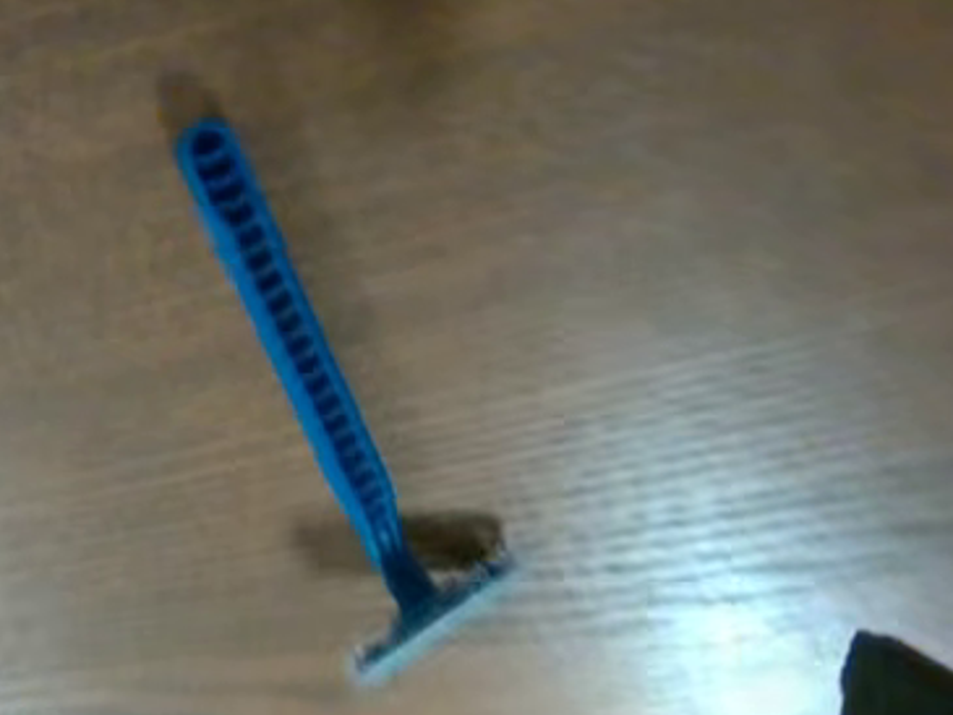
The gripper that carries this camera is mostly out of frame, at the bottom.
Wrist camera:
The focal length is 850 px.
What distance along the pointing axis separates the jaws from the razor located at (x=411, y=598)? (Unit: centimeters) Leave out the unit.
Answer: 7.6
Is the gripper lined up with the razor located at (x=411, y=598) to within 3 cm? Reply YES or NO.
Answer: NO.
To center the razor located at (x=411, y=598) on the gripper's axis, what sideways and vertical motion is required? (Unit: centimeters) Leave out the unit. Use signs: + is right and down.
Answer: [0.4, 4.8]
